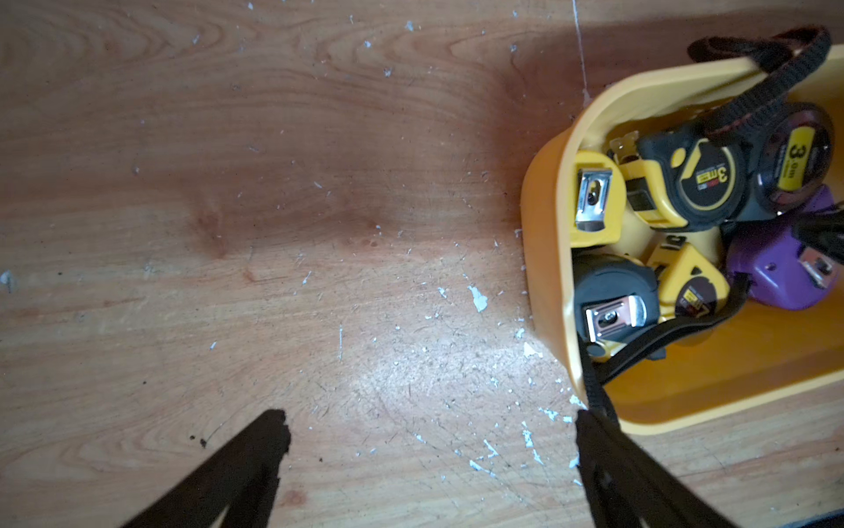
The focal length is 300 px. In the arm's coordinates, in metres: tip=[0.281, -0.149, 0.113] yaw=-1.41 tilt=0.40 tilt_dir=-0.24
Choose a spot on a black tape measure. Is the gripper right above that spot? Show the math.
Black tape measure: pixel (616, 298)
Spot straight below the gripper: (400, 324)
Error right in the image: about 0.116 m
Error up in the image: about 0.022 m
Image right, in the arm's axes = (cos(yaw), sin(yaw)) = (cos(-1.41), sin(-1.41)) = (0.160, -0.987)
Image up, in the arm's axes = (-sin(yaw), cos(yaw)) = (0.987, 0.160)
Move = error right * image right + error up * image up = 0.116 * (0.160, -0.987) + 0.022 * (0.987, 0.160) = (0.040, -0.111) m
New position = tip + move = (0.281, -0.149) + (0.040, -0.111) = (0.321, -0.260) m
Distance to move = sqrt(0.040^2 + (-0.111)^2) = 0.118 m
Lined up (within 0.02 m)? 0.118 >= 0.02, so no
